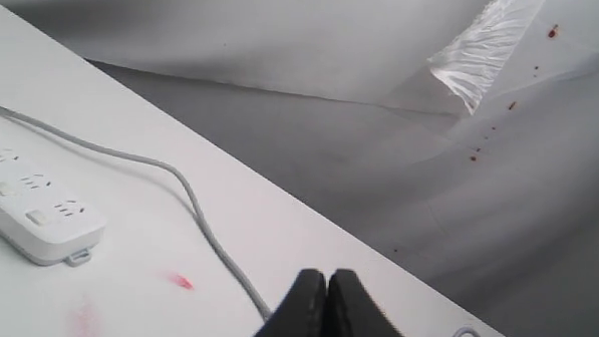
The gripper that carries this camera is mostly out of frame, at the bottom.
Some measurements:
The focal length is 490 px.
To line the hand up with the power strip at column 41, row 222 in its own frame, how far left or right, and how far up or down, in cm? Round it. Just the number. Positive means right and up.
(-23, -10)
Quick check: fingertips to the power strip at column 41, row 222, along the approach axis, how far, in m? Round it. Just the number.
0.29
